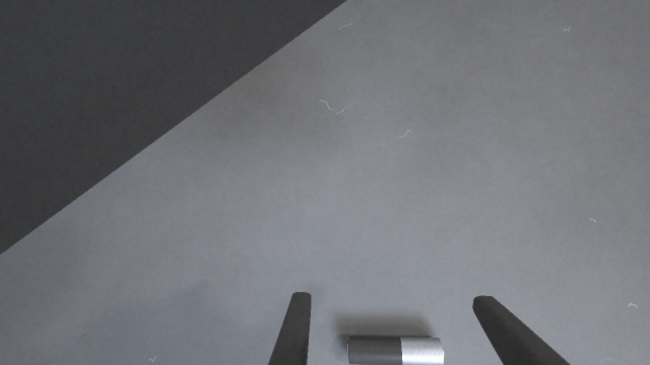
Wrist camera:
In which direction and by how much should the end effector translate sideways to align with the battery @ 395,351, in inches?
Measured sideways from the fingers, the position of the battery @ 395,351 is 0.6 inches to the right.
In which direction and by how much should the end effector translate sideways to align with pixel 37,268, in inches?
Measured sideways from the fingers, the position of pixel 37,268 is 9.0 inches to the left.
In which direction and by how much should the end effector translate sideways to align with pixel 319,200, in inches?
Measured sideways from the fingers, the position of pixel 319,200 is 1.0 inches to the left.
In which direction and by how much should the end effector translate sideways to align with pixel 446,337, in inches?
Measured sideways from the fingers, the position of pixel 446,337 is 1.8 inches to the right.
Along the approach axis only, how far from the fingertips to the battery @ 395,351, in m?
For the fingertips to be even with the battery @ 395,351, the arm must advance 0.054 meters.
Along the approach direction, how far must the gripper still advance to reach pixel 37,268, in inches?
Along where the gripper points, the separation between its tips and pixel 37,268 is 4.6 inches.
